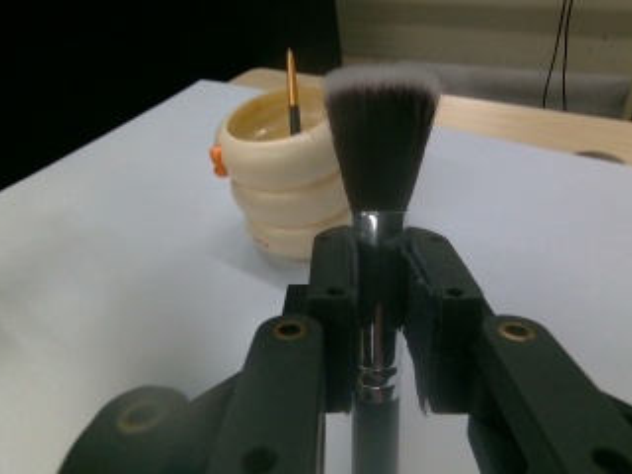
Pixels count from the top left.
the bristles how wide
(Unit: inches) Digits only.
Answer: 0.7
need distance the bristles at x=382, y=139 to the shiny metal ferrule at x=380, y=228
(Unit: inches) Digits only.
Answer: 0.7
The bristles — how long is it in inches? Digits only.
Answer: 1.1
